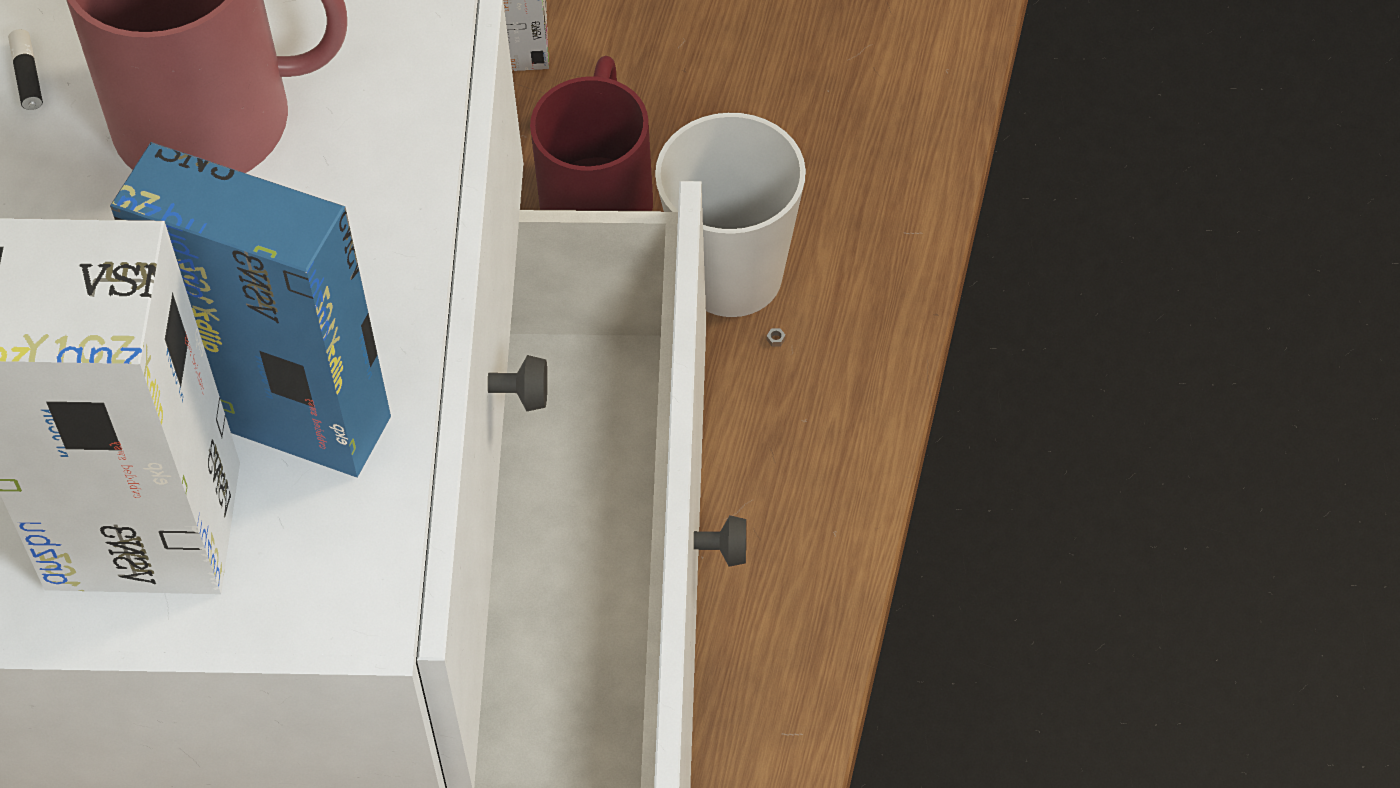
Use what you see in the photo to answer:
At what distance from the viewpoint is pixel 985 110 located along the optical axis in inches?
68.87

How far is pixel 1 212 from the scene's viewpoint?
4.354ft

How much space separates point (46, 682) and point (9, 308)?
0.209 metres

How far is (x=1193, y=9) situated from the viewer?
285.1 cm

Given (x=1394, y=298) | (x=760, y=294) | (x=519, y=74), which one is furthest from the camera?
(x=1394, y=298)

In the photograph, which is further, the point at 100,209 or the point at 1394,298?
the point at 1394,298

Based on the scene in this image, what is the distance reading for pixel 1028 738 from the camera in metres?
2.423

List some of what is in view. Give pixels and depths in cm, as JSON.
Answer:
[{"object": "box", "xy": [109, 411], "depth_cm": 108.8}]

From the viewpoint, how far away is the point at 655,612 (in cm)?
142.4

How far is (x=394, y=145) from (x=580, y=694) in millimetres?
347

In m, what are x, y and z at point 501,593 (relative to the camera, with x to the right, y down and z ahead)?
(-0.111, 0.111, 1.561)

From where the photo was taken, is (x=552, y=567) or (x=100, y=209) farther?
(x=552, y=567)

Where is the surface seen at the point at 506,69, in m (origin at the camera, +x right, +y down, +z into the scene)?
(-0.099, -0.166, 1.432)

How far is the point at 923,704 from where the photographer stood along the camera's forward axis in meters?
2.442

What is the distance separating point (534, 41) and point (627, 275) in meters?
0.224

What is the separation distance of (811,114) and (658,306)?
201 mm

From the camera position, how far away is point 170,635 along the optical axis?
1.205 metres

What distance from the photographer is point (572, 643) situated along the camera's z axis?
1.543 metres
